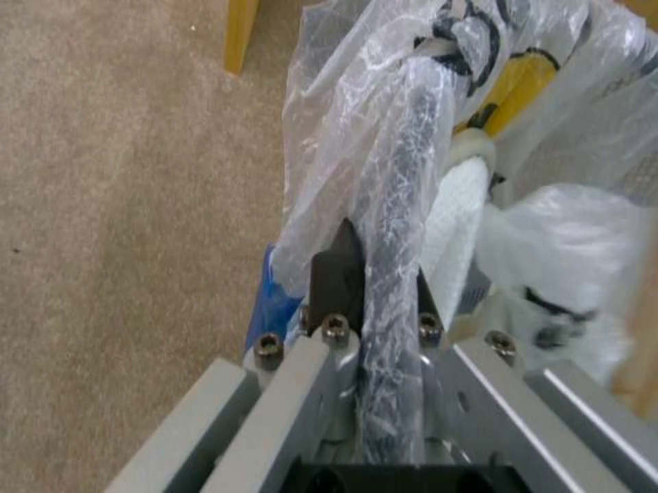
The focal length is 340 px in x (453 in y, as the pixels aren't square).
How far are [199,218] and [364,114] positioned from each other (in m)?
0.34

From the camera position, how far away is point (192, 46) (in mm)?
480

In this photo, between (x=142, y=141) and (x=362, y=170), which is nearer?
(x=362, y=170)

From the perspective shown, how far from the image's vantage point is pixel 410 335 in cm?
9.0

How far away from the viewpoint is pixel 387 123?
92mm

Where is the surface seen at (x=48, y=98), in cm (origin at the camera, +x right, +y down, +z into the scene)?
(-33.1, -13.3, 38.9)

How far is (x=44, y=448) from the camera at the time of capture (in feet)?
0.95

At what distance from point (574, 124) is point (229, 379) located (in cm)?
17.4

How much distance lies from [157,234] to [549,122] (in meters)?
0.37

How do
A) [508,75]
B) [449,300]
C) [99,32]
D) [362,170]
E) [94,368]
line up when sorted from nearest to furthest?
[362,170] < [508,75] < [449,300] < [94,368] < [99,32]

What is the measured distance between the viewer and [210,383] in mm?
77

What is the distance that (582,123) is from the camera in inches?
6.20

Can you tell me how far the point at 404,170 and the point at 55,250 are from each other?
0.40 metres

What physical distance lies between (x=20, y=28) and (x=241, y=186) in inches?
11.93

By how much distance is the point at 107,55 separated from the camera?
0.43 meters

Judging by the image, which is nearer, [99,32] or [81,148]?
[81,148]

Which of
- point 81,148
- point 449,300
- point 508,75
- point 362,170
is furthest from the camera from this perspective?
point 81,148

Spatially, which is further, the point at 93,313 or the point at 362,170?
the point at 93,313

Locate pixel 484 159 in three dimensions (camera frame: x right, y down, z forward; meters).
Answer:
(0.067, -0.029, 0.144)

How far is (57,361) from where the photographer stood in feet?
1.02

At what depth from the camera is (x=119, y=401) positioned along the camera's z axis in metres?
0.32

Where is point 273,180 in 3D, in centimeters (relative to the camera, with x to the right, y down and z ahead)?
(-7.4, -6.8, 44.7)

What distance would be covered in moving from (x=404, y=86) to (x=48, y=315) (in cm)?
38.1
